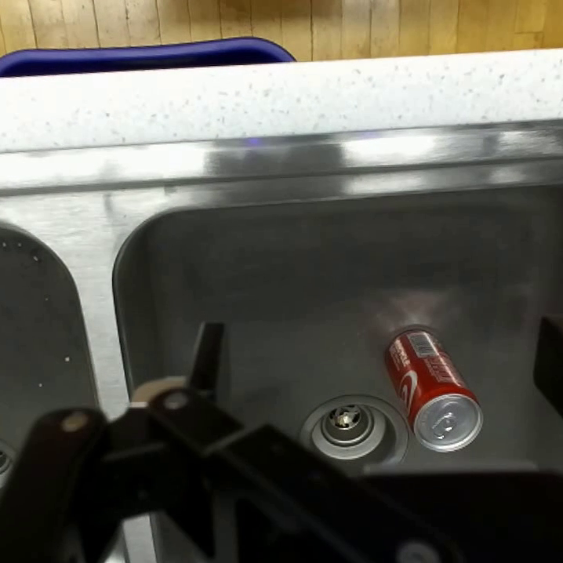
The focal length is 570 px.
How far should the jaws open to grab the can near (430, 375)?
5.2 centimetres
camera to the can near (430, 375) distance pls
46.6 centimetres
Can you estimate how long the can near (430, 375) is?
11.4 centimetres
